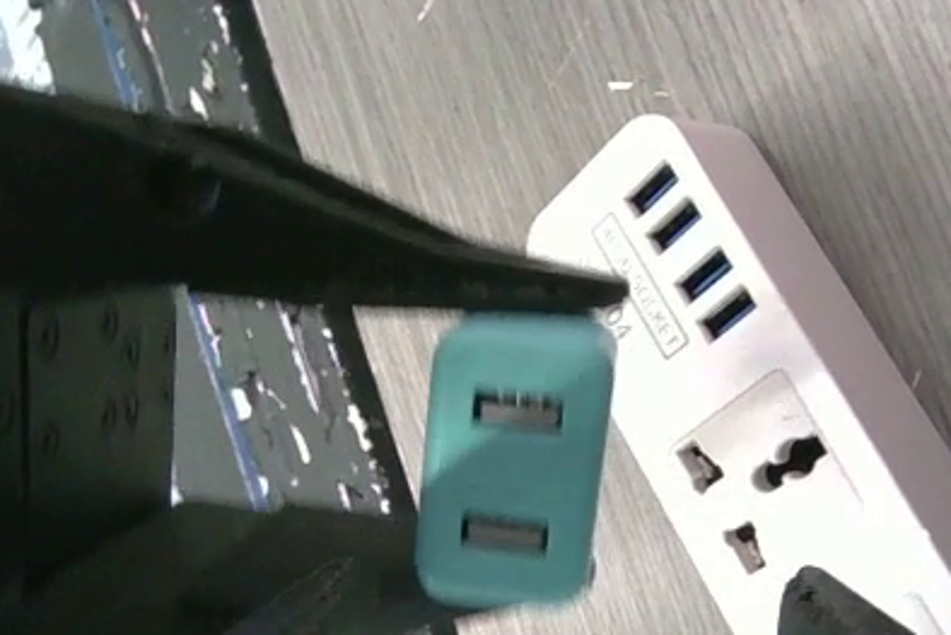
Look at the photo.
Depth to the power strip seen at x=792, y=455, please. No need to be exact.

21 cm

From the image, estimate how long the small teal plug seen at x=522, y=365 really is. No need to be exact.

4 cm

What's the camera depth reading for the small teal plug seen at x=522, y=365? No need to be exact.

14 cm

